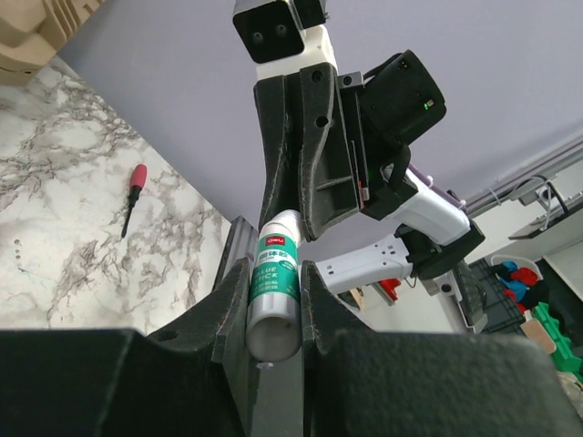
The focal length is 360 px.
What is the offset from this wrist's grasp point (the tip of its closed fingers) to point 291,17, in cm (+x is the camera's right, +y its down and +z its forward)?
(0.5, -15.5, 8.5)

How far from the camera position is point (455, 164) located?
0.781 m

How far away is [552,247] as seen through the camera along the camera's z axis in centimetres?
274.1

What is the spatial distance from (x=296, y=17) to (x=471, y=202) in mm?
696

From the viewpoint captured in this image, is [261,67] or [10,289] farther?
[10,289]

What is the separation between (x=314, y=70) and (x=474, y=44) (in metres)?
0.568

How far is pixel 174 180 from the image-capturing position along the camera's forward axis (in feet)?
2.417

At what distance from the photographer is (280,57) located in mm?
260

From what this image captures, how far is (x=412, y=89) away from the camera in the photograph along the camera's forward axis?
0.958 ft

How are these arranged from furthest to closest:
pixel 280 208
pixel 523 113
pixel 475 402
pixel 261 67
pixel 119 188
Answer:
1. pixel 523 113
2. pixel 119 188
3. pixel 261 67
4. pixel 280 208
5. pixel 475 402

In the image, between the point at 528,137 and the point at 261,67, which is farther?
the point at 528,137

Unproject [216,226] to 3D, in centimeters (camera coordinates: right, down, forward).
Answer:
(-17.0, 0.7, 77.8)

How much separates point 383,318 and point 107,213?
2576 millimetres

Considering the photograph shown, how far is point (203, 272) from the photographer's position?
66.0cm

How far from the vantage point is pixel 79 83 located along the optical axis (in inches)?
25.59

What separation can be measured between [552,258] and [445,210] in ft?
9.578

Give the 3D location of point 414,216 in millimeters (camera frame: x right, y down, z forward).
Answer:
(153, -9, 457)

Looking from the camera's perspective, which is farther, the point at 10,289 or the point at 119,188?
the point at 119,188

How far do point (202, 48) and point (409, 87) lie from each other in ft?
1.684

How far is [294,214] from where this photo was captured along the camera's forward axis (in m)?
0.189

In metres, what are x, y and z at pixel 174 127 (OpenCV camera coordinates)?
(-0.255, -0.202, 0.755)

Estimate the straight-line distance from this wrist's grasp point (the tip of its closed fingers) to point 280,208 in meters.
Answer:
0.057

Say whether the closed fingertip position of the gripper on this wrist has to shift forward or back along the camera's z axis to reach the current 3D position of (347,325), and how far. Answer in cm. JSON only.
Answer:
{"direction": "back", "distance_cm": 6.9}

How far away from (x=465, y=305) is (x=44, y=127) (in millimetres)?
804

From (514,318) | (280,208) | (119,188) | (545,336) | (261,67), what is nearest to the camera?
(280,208)

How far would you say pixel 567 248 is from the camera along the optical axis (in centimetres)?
274.3

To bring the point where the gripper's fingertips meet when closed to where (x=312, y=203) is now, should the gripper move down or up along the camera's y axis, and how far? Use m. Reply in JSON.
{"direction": "up", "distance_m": 0.029}
